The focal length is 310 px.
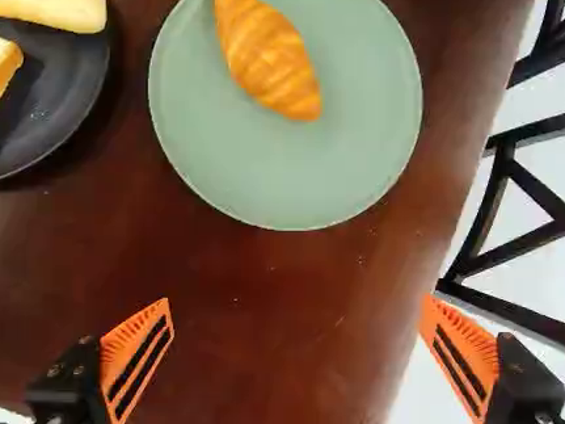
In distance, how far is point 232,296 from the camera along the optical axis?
30.0 centimetres

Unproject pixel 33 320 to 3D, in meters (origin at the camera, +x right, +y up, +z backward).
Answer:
(-0.224, -0.098, -0.282)

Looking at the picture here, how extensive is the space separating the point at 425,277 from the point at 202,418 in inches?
10.29

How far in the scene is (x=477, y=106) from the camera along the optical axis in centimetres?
33.6

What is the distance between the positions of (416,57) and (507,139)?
0.396 meters

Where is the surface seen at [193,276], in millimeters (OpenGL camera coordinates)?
(-85, -61, -298)

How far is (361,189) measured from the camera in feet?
1.010

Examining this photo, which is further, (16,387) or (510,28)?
(510,28)

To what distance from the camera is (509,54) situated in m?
0.344

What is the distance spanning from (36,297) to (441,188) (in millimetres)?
405

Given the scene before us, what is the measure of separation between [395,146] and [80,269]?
12.63 inches

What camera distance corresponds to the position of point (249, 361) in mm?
297

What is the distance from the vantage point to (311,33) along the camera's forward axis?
31.7 centimetres

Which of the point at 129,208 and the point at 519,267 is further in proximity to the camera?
the point at 519,267

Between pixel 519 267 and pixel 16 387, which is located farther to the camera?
pixel 519 267

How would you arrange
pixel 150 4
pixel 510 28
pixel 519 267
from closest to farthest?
pixel 150 4 → pixel 510 28 → pixel 519 267

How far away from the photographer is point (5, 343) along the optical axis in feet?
0.913

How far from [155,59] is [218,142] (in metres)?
0.090

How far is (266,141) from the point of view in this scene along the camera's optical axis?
307 millimetres

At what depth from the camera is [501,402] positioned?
4.06 inches

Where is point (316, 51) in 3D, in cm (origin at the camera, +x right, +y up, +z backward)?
(3.4, 15.8, -31.7)

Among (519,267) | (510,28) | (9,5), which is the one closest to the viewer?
(9,5)

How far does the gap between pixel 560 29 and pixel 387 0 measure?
1.717ft
